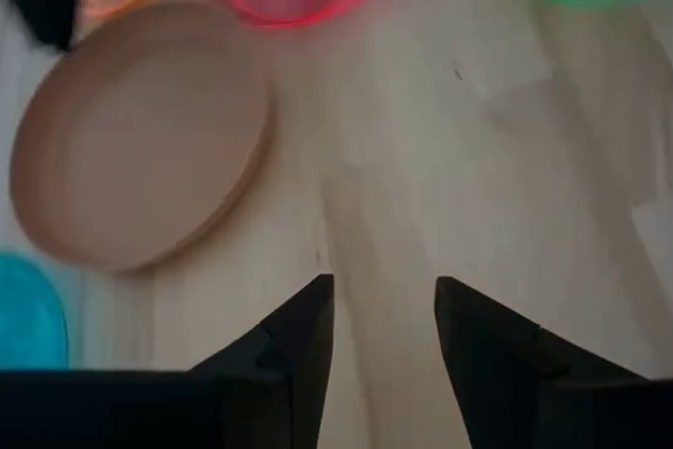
The blue plate at (x=10, y=331) lies ahead of the gripper tips, along the gripper axis, by 0.111 meters.
To aim the arm at the blue plate at (x=10, y=331), jog it 0.222 meters left and 0.087 meters down.
